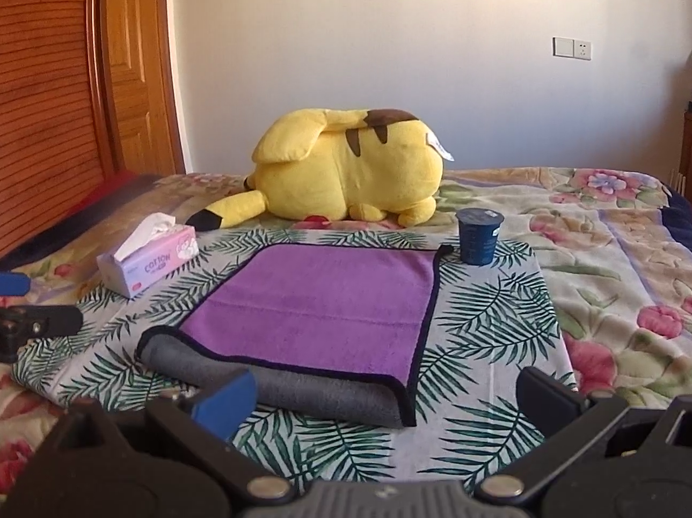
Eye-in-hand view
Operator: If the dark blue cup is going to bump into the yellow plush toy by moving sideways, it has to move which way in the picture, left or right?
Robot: left
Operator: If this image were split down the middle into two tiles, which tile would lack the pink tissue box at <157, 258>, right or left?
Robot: right
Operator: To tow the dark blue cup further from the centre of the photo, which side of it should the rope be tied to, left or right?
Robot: right
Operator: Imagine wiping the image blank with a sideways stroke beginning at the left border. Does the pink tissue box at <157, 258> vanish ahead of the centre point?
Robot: yes
